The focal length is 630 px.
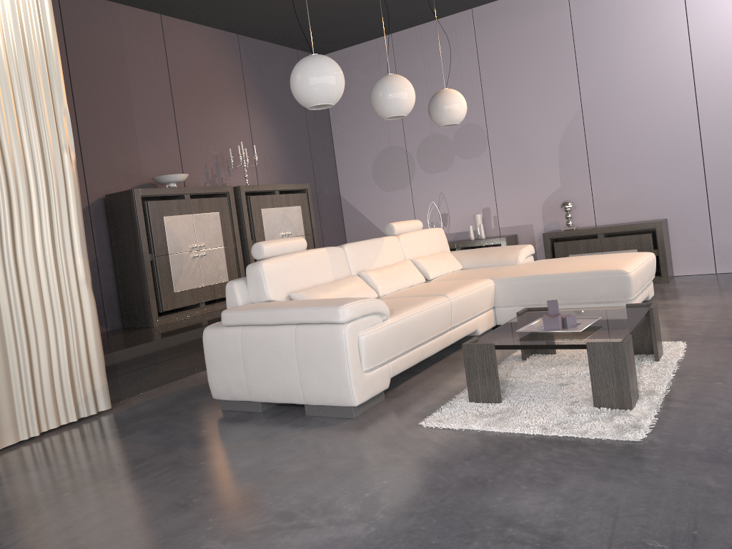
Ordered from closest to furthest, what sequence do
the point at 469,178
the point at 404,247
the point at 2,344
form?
1. the point at 2,344
2. the point at 404,247
3. the point at 469,178

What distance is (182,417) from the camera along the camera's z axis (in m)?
3.31

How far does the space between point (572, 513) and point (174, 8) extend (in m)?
5.31

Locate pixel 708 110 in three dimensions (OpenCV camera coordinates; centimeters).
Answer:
(308, -119, 569)

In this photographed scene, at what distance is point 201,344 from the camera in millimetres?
4473

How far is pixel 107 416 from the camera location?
11.6ft

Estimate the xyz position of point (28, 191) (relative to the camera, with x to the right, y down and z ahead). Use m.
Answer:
(-1.80, -0.28, 3.37)

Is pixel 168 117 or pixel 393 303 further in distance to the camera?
pixel 168 117

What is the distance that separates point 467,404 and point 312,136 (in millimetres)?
5187

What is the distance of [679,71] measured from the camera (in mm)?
5780

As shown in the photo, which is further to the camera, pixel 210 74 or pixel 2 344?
pixel 210 74

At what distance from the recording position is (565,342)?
105 inches

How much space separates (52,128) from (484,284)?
2.77 meters

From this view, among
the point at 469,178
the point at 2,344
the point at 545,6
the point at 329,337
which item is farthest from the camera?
the point at 469,178

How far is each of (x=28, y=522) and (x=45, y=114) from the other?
2191mm

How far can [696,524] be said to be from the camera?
5.37 feet

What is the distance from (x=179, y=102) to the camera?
5.83 metres

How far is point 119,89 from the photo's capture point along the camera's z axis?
17.3 ft

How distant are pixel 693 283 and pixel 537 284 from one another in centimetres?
207

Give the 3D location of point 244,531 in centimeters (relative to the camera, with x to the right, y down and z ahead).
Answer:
(-37, 88, 193)

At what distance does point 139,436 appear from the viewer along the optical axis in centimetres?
308

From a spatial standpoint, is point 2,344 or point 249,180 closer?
point 2,344

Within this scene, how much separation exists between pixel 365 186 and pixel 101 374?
4.55 metres
